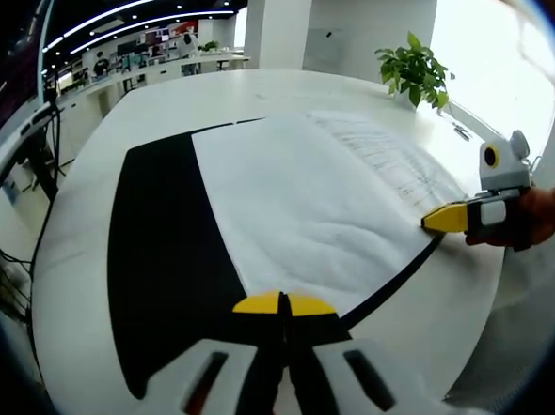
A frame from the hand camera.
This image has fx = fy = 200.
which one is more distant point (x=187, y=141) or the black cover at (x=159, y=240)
point (x=187, y=141)

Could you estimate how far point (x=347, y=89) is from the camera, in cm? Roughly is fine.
approx. 66 cm

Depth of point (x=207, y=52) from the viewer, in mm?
approx. 3645 mm

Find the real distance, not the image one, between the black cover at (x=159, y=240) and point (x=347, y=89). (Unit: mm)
approx. 813 mm

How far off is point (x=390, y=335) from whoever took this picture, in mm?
approx. 102 mm

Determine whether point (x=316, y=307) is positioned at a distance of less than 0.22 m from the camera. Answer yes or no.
yes

